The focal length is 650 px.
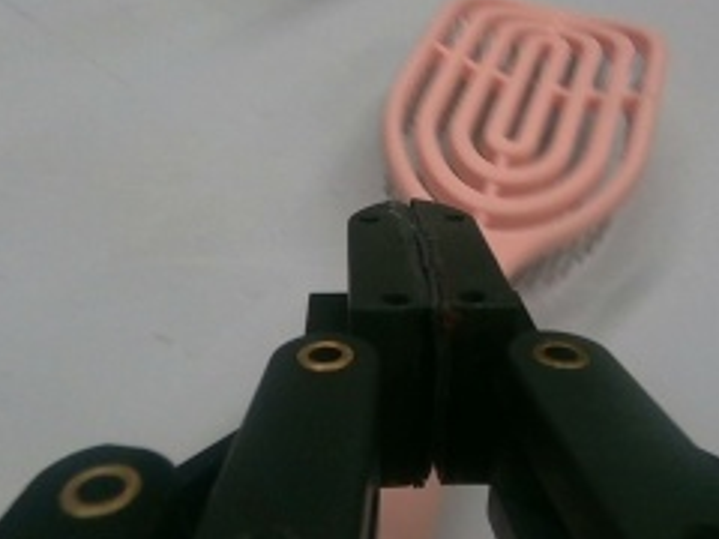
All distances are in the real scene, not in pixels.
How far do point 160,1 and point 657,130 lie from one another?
20.9 cm

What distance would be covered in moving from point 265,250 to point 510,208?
0.241ft

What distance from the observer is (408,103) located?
188mm

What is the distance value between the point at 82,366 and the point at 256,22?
0.167m

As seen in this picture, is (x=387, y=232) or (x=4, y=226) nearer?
(x=387, y=232)

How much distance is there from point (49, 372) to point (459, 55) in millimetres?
147

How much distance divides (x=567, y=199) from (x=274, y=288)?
84mm

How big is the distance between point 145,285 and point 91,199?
42mm

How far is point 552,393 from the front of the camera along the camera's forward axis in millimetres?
73

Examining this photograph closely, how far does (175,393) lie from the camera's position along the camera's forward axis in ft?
0.544

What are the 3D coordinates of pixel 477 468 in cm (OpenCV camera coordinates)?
(1.6, 2.8, 8.9)

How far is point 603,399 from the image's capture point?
71 millimetres

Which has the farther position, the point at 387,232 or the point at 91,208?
the point at 91,208

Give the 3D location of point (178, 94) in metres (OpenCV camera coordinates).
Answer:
(-0.066, -0.064, 0.243)

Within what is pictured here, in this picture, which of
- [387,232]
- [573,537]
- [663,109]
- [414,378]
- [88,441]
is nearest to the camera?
[573,537]

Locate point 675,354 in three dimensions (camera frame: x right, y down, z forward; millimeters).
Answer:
(86, 23, 174)

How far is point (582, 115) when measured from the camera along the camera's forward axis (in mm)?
189

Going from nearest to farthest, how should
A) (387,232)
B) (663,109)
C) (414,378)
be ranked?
(414,378), (387,232), (663,109)

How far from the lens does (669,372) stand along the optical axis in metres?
0.170

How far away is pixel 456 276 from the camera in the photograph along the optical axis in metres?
0.096

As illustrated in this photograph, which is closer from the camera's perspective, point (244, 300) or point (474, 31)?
point (244, 300)

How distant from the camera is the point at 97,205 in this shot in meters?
0.208

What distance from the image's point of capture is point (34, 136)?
0.227m
